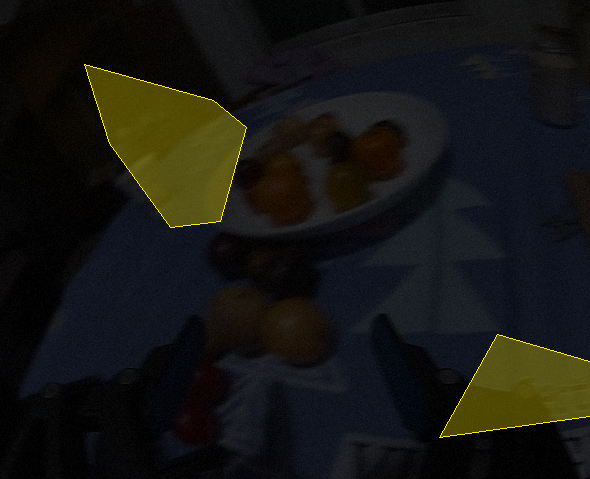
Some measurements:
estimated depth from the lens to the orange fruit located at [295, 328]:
15 cm.
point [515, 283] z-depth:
14 cm.
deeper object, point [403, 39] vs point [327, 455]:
Point [403, 39].
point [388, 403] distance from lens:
13 cm.
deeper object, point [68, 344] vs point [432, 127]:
Point [68, 344].
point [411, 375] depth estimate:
7 cm.
